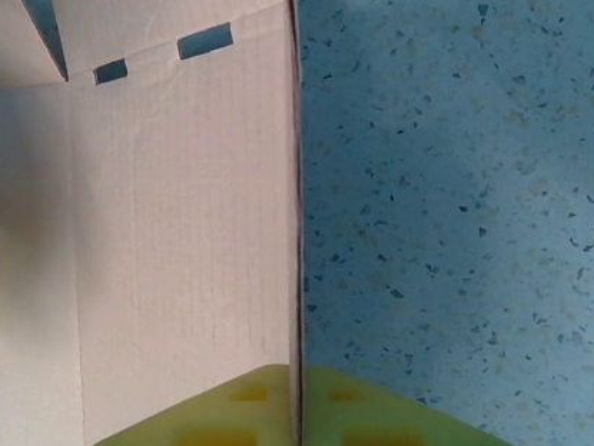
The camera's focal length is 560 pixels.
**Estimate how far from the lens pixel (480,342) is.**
0.169 m

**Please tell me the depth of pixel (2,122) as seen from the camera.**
0.184 m

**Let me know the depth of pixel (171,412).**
0.076 m

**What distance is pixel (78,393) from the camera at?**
0.183 m

